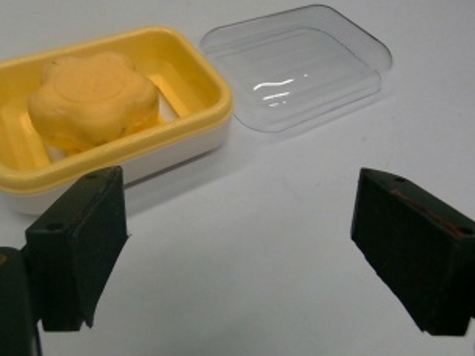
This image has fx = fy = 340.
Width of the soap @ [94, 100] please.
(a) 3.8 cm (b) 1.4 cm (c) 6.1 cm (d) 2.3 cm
c

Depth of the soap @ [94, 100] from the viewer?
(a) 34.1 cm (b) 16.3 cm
b

